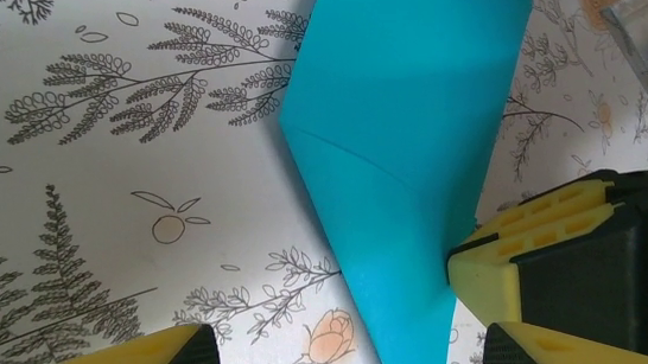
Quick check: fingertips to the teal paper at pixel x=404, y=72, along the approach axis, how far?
roughly 0.098 metres

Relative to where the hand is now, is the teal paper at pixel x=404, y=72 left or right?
right

